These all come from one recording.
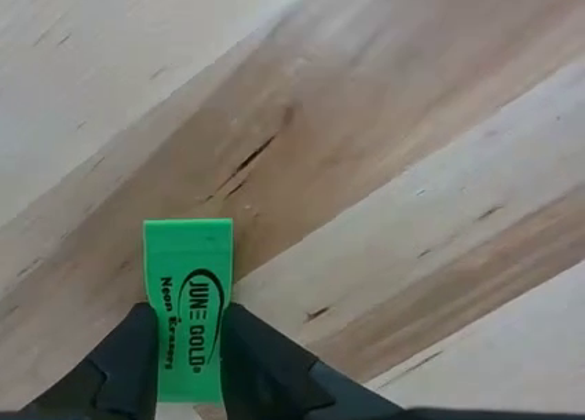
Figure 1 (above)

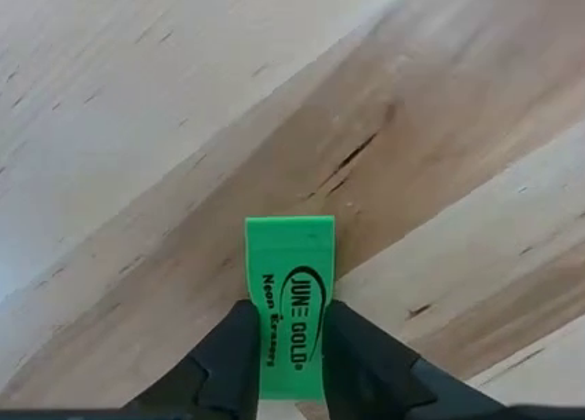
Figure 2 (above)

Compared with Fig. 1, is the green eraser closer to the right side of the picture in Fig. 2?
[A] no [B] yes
B
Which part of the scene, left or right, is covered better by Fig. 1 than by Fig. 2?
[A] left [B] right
B
